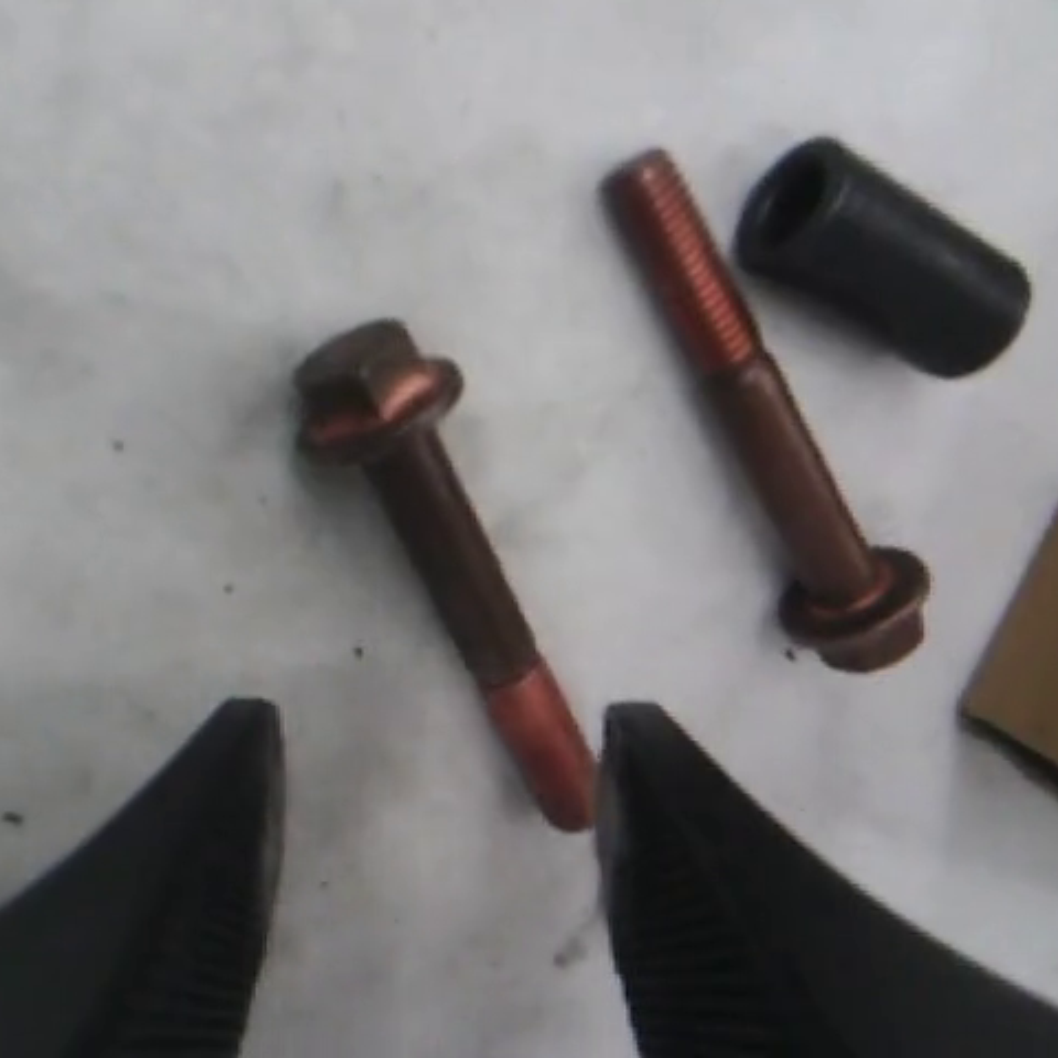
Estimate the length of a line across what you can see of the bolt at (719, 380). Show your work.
Actual size: about 7.4 cm
Edges: (604, 193), (894, 662)
Size in the image = sqrt((894 - 604)^2 + (662 - 193)^2) = 551 px
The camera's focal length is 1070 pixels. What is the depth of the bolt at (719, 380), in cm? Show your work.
Depth = focal length * actual size / size in the image = 1070 * 7.4 / 551 = 14.4 cm
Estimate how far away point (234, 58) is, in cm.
11.7
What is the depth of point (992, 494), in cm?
16.6
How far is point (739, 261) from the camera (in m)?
0.14
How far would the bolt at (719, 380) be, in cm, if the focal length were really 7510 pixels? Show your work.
Depth = focal length * actual size / size in the image = 7510 * 7.4 / 551 = 100.9 cm
